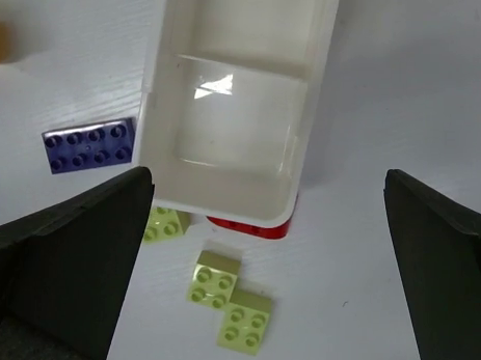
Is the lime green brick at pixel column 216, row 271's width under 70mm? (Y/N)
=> Y
